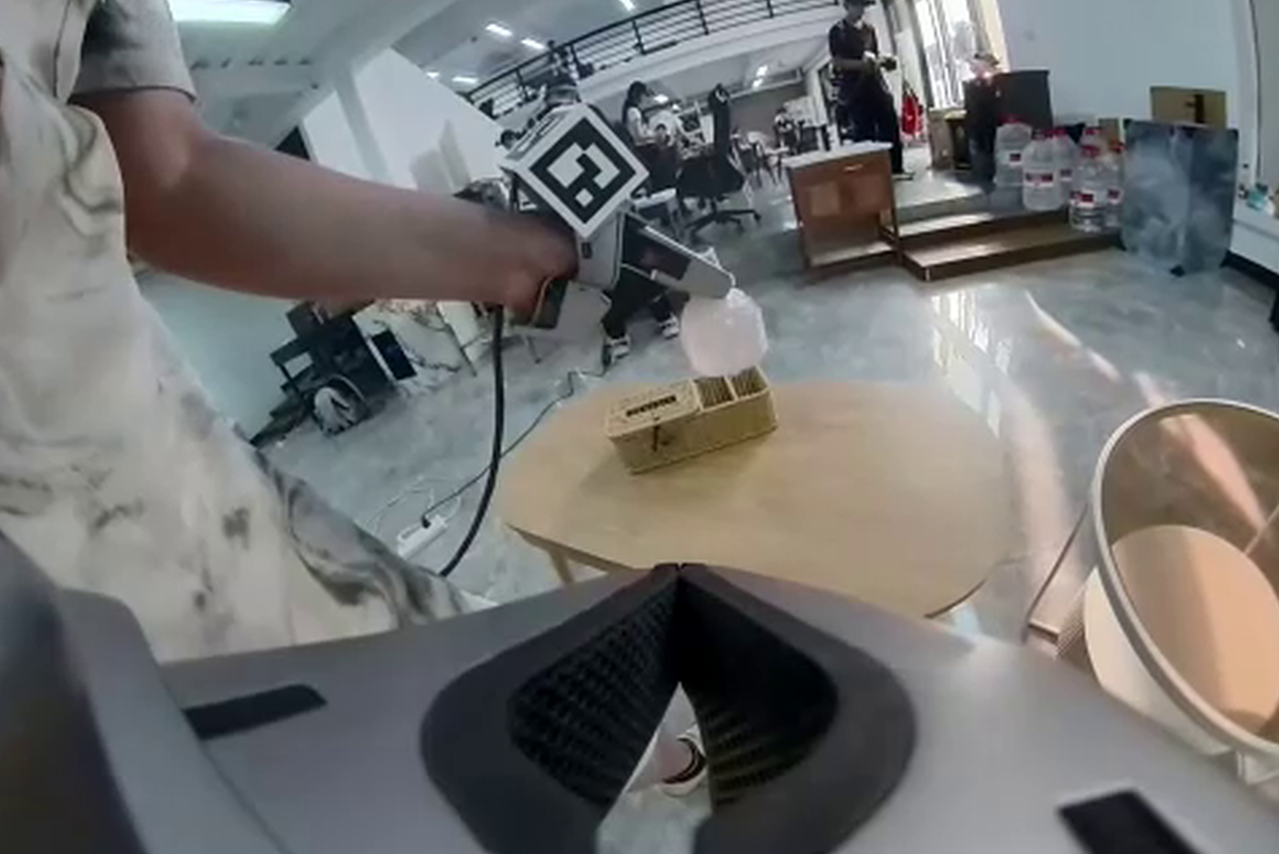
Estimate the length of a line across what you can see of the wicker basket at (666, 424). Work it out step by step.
Physical span ≈ 31.1 cm
Opposite edges: (611, 440), (768, 392)
Apparent span = √((768 − 611)² + (440 − 392)²) = 164 px
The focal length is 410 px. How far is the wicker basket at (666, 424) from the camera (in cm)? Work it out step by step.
Depth = focal length × physical span / apparent span = 410 × 31.1 / 164 = 77.8 cm
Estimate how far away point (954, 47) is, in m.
3.90
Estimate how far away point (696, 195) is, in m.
3.24
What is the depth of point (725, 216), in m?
3.43
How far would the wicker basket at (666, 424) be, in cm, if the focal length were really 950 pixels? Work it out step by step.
Depth = focal length × physical span / apparent span = 950 × 31.1 / 164 = 180.2 cm
